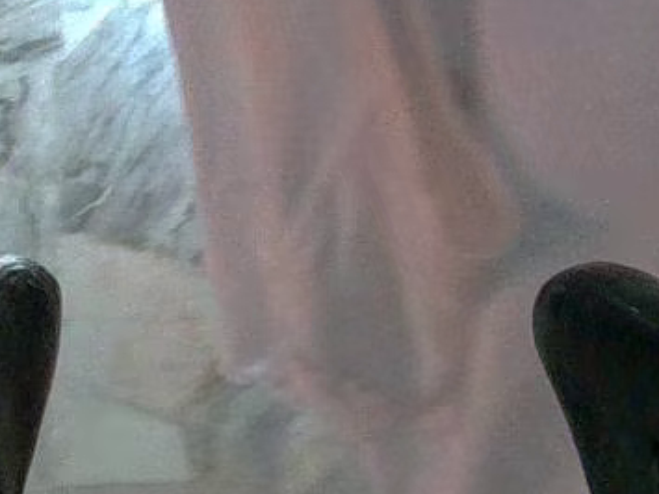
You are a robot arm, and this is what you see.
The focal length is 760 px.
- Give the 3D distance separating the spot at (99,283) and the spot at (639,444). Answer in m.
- About 0.935 meters.
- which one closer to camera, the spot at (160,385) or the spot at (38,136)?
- The spot at (160,385).
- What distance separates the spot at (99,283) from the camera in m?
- About 0.955 meters.
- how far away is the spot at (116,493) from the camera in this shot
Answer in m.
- About 0.794 meters.
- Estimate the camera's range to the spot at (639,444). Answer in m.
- About 0.081 meters.
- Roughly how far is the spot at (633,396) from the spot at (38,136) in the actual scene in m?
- About 1.207 meters.
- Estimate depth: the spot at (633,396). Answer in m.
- About 0.082 meters.
